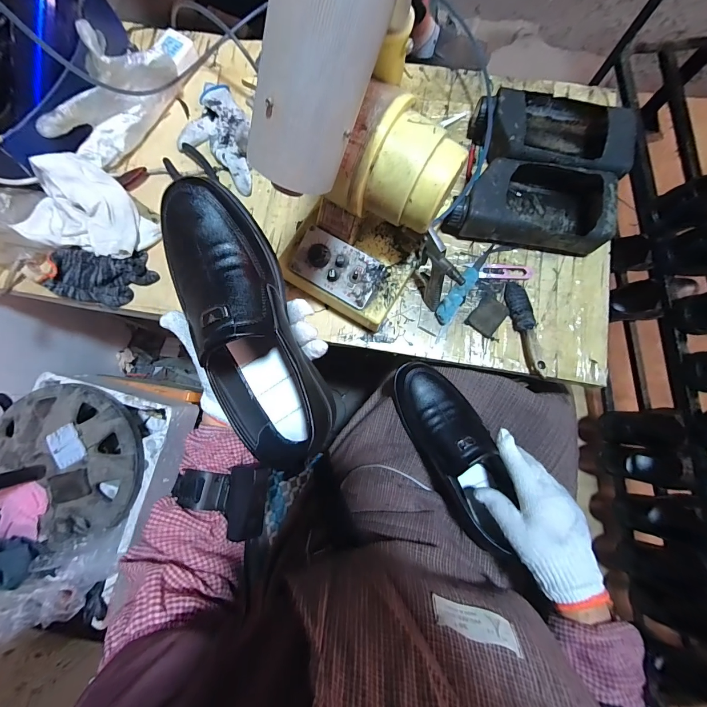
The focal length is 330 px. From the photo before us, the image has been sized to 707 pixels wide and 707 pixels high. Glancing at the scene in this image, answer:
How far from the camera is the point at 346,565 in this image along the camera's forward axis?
0.275 meters

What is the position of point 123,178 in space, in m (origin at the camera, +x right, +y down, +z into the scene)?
(-0.361, -0.275, 0.519)

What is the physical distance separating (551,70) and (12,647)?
1956 millimetres

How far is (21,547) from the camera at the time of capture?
0.563m

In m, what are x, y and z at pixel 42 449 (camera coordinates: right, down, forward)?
(-0.554, 0.171, 0.588)

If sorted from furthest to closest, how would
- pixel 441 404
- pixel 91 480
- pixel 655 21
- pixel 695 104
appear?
pixel 655 21 → pixel 695 104 → pixel 91 480 → pixel 441 404

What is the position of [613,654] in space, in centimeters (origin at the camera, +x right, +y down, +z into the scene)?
(23.9, 27.6, 30.4)

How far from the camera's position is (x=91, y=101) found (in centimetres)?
47.2

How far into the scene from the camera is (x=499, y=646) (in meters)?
0.239

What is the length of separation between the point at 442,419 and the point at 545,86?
594 millimetres

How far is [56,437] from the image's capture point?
0.583 meters

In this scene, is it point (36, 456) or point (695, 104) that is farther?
point (695, 104)

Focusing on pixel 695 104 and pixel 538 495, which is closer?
pixel 538 495

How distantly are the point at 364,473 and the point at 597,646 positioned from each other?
0.913ft

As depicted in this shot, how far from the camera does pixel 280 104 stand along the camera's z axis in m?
0.192

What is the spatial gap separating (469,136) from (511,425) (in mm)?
474

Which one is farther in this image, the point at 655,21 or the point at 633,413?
the point at 655,21

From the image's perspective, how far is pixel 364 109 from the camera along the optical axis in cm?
30.2

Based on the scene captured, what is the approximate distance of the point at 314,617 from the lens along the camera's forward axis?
0.215m

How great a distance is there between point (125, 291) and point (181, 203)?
0.299 meters

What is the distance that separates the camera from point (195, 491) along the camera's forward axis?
1.075 ft

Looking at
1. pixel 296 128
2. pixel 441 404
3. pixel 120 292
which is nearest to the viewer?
pixel 296 128

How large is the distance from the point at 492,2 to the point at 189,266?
1.611 meters
